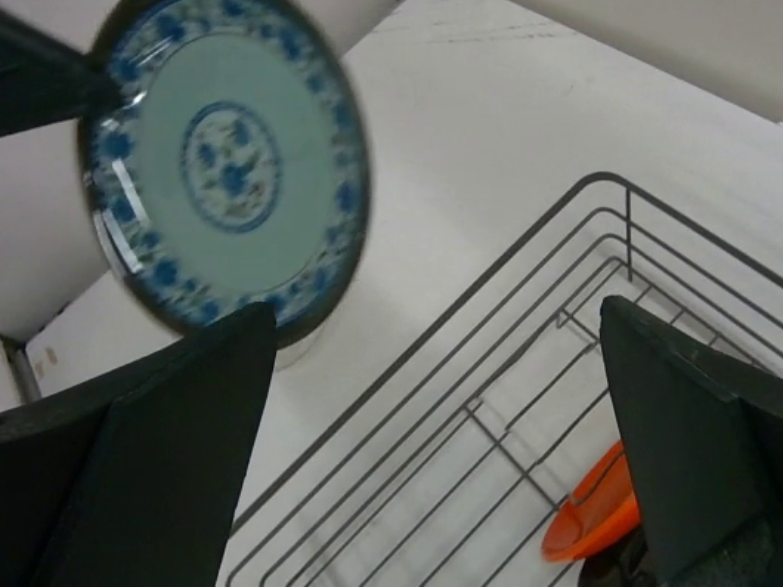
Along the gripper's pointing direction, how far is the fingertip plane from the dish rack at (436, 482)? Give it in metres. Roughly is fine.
0.06 metres
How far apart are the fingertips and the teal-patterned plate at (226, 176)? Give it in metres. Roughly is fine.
0.14 metres
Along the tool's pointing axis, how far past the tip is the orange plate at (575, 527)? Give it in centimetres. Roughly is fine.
1 centimetre
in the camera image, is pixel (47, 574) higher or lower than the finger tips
Lower
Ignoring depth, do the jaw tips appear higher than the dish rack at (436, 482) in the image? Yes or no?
Yes
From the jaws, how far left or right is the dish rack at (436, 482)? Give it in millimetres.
11 millimetres to the left
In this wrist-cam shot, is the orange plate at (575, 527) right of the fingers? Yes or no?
Yes
